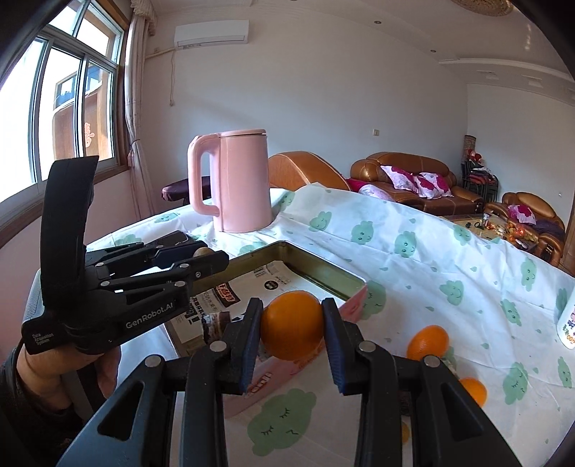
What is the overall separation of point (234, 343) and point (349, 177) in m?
2.88

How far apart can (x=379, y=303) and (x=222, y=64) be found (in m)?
2.63

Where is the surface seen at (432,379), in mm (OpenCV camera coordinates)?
(49, 46, 54)

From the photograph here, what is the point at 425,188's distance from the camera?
226.7cm

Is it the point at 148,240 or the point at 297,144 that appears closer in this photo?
the point at 148,240

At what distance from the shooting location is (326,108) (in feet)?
7.36

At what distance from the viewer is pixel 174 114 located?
70.32 inches

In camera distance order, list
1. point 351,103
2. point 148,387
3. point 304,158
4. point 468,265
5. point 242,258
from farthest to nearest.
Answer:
point 351,103 > point 304,158 > point 468,265 > point 242,258 > point 148,387

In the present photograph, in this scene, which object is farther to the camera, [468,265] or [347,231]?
[347,231]

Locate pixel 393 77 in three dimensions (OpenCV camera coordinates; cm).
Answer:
(147.7, -243.2, 219.7)

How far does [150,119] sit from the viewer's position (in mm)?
1701

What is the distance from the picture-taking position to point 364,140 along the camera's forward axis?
8.362 feet

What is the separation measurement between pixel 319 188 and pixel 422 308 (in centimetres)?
36.6

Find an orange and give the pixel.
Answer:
(291, 328)

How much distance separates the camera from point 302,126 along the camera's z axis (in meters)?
2.28

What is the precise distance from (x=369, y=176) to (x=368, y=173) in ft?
0.17

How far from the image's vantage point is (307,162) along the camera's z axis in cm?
140.8

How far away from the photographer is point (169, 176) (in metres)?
2.08
